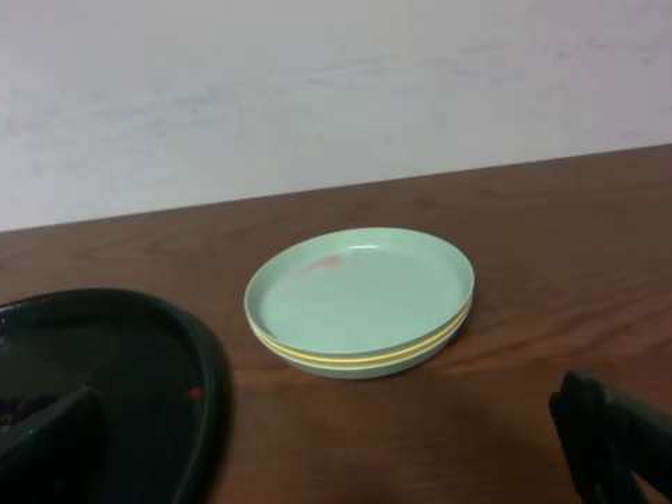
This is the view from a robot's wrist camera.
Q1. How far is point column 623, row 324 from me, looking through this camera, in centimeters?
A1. 33.7 cm.

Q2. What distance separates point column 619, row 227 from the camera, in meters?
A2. It's about 0.448 m away.

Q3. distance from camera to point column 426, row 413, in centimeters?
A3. Depth: 29.2 cm.

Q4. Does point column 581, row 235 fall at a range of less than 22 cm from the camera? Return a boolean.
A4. False

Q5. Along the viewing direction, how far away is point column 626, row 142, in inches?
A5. Maybe 23.4 in.

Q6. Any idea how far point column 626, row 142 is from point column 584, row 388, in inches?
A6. It comes to 24.6 in.

